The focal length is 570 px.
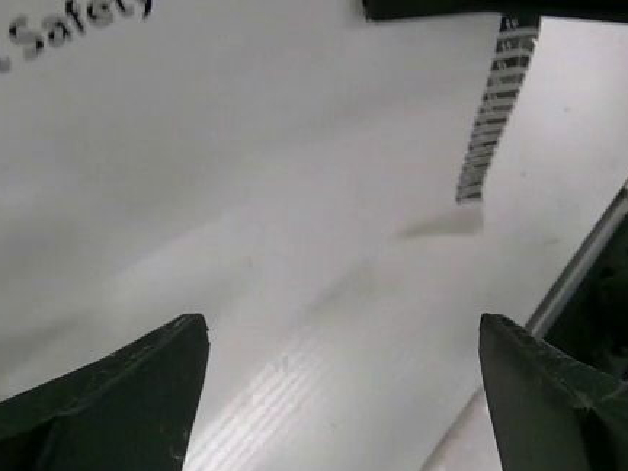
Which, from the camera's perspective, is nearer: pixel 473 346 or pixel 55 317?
pixel 55 317

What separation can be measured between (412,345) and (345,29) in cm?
19.6

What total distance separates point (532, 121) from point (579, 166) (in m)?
0.058

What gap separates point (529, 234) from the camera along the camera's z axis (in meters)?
0.375

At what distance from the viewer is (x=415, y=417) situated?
29.3 centimetres

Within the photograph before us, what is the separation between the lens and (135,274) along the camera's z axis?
0.773 feet

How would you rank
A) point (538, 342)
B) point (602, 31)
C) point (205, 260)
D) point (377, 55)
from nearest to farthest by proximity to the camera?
point (538, 342) < point (377, 55) < point (205, 260) < point (602, 31)

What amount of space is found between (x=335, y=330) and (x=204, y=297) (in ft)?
0.224

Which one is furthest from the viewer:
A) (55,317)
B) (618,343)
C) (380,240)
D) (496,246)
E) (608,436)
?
(618,343)

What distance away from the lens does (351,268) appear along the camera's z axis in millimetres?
292

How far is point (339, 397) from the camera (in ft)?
0.894

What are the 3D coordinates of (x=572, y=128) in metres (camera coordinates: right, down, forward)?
(0.199, -0.083, 0.428)

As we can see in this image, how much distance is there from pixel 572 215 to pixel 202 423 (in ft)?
0.999

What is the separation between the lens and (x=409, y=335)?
11.94 inches

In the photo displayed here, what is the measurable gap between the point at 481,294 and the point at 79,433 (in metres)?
0.288

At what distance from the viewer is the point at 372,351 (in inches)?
11.35

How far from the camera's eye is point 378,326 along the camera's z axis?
29.4cm

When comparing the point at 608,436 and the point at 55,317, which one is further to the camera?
the point at 55,317

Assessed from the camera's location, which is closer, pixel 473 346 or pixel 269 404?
pixel 269 404

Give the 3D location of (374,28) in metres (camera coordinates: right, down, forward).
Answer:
(0.016, -0.054, 0.149)

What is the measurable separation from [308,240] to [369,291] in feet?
0.142

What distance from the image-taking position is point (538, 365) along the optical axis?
9.9cm

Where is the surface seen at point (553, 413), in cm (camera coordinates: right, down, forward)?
(3.9, 2.9, 8.9)
